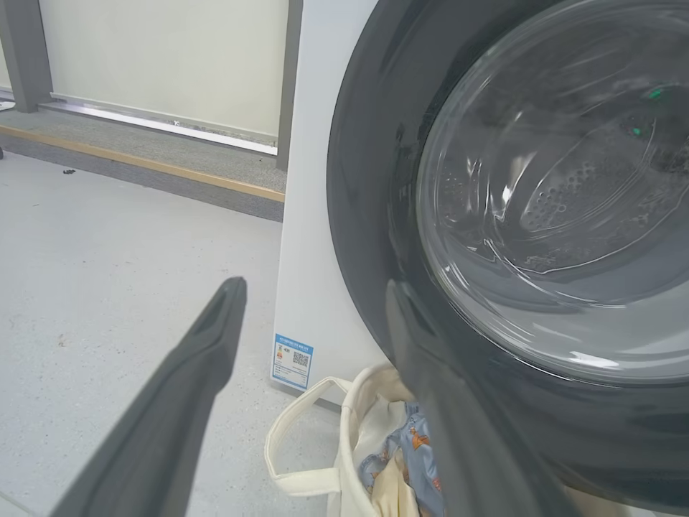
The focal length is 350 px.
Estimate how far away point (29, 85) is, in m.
1.405
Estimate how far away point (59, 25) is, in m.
1.320
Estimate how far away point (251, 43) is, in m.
1.160
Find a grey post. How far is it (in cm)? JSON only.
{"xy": [23, 49], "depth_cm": 133.0}
